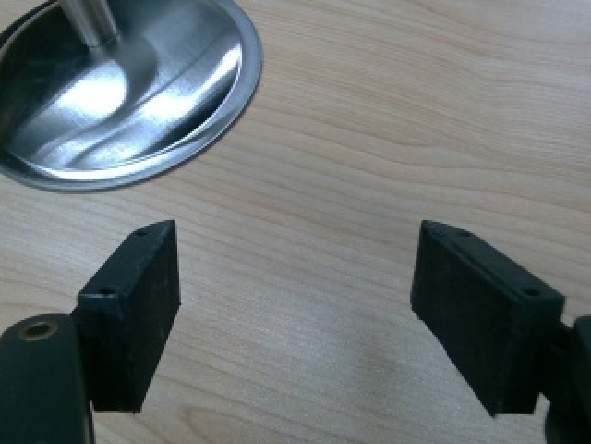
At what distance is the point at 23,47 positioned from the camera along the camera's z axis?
0.620ft

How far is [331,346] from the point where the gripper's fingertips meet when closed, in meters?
0.043

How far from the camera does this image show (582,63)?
0.649ft

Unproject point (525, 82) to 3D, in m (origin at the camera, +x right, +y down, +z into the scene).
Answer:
(0.105, -0.064, 0.192)

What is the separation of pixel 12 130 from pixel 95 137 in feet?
0.134

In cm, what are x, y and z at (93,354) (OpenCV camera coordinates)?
(-3.3, 2.2, 6.3)

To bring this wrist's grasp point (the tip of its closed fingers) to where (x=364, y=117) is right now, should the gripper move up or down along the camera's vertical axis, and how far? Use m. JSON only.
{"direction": "up", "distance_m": 0.053}

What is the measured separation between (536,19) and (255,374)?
0.219 m

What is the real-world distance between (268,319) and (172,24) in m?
0.157

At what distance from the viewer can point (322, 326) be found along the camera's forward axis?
13.8cm

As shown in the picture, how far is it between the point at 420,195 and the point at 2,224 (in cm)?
16.9

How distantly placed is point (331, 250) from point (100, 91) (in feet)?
0.416

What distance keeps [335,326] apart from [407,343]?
24mm

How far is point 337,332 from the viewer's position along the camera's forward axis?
0.449ft

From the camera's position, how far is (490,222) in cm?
15.8

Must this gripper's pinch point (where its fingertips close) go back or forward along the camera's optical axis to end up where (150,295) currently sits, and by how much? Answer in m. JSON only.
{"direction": "back", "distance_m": 0.038}

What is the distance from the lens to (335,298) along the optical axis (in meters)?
0.142

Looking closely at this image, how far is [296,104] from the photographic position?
7.27 inches

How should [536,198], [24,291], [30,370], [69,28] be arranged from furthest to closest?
[69,28]
[536,198]
[24,291]
[30,370]

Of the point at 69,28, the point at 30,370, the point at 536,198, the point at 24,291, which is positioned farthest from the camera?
the point at 69,28

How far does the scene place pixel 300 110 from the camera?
18.3 centimetres

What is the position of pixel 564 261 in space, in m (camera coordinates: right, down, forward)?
(0.095, 0.014, 0.151)

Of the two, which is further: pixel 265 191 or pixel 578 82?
pixel 578 82

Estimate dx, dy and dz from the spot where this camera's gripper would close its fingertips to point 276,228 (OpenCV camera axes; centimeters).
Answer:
(-0.7, -0.4, 4.2)

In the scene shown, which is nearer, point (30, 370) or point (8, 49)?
point (30, 370)

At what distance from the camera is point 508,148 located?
174mm

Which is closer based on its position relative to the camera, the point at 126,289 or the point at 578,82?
the point at 126,289
